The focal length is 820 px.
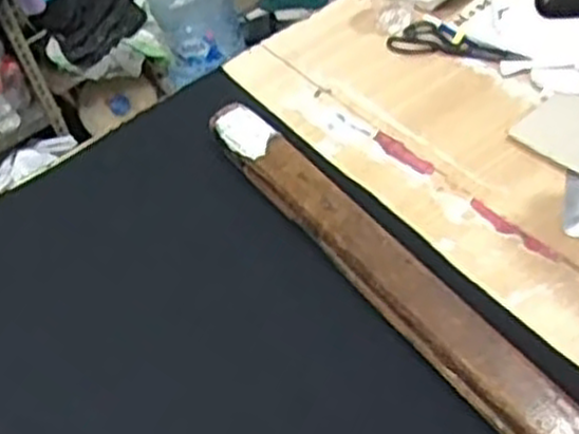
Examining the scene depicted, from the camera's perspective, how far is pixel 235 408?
3.007 ft

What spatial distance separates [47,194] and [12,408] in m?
0.363

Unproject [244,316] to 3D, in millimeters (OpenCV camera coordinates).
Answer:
(-54, 121, 995)

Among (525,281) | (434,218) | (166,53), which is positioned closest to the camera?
(525,281)

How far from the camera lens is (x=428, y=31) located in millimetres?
1290

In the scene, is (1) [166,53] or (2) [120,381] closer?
(2) [120,381]

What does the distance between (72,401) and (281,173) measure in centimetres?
38.3

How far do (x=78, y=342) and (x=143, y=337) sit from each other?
8.6cm

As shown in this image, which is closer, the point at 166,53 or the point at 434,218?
the point at 434,218

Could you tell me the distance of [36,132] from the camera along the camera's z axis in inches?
94.55

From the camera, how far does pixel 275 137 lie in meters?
1.122

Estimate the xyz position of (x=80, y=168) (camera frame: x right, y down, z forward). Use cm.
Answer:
(-31.3, -7.3, 124.6)

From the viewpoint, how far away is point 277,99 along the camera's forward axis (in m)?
1.283

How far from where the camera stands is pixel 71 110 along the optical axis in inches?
100.76

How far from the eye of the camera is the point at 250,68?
1329 millimetres

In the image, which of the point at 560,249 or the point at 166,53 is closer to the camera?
the point at 560,249

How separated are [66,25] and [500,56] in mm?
1600

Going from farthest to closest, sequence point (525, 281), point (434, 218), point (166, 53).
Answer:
1. point (166, 53)
2. point (434, 218)
3. point (525, 281)

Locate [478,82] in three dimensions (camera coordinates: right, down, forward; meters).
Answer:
(0.284, -0.202, 1.224)

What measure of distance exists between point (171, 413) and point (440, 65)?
662 millimetres

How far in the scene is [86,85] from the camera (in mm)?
2528

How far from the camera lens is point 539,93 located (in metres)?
1.144

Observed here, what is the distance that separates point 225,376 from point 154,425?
0.095 m
